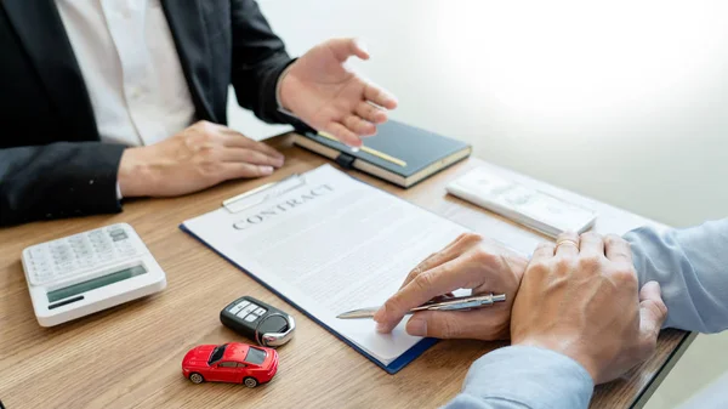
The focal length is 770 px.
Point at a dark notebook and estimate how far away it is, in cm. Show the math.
Pixel: (394, 146)
Opposite edges: (295, 142), (467, 155)
Size in pixels = √((467 − 295)² + (155 − 142)²) = 172 px
Real size ≈ 19.6 cm
Distance from the camera = focal length × real size ÷ size in pixels = 770 × 19.6 ÷ 172 = 87.7 cm
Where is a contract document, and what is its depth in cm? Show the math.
Pixel: (331, 253)
Opposite edges: (186, 221), (404, 277)
Size in pixels = √((404 − 186)² + (277 − 221)²) = 225 px
Real size ≈ 21.2 cm
Distance from the camera = focal length × real size ÷ size in pixels = 770 × 21.2 ÷ 225 = 72.6 cm
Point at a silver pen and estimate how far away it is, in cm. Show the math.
Pixel: (436, 305)
Opposite edges: (336, 316), (505, 297)
Size in pixels = √((505 − 336)² + (316 − 297)²) = 170 px
Real size ≈ 13.2 cm
Distance from the camera = focal length × real size ÷ size in pixels = 770 × 13.2 ÷ 170 = 59.8 cm
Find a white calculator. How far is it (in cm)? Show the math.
Pixel: (89, 273)
Opposite edges: (28, 287), (155, 260)
Size in pixels = √((155 − 28)² + (287 − 260)²) = 130 px
Real size ≈ 11.3 cm
Distance from the camera = focal length × real size ÷ size in pixels = 770 × 11.3 ÷ 130 = 66.9 cm
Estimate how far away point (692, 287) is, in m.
0.632
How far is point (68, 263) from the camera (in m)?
0.681
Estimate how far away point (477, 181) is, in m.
0.820
